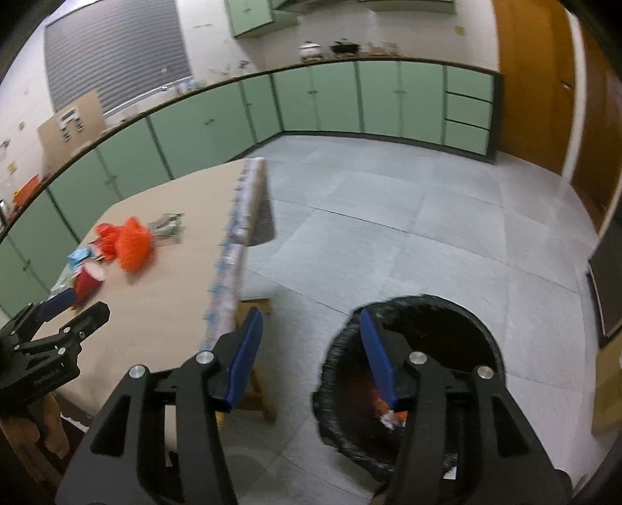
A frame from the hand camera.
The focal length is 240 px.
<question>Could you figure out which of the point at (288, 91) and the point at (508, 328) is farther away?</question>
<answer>The point at (288, 91)</answer>
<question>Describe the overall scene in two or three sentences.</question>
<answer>This is a kitchen with pale green cabinets running along the walls under a dark-edged countertop, and a grey tiled floor. A cloth-covered table on the left holds a few small, colourful items, and a bin lined with a black bag stands on the floor to its right. Dark gripper jaws with blue pads are visible in the foreground.</answer>
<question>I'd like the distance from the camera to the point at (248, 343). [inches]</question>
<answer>Roughly 3.7 inches</answer>
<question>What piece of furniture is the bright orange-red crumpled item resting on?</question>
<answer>The table</answer>
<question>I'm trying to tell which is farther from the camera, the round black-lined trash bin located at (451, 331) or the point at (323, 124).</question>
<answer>The point at (323, 124)</answer>
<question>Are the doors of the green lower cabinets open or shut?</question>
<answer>Shut</answer>
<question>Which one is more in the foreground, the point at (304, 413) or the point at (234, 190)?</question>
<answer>The point at (234, 190)</answer>
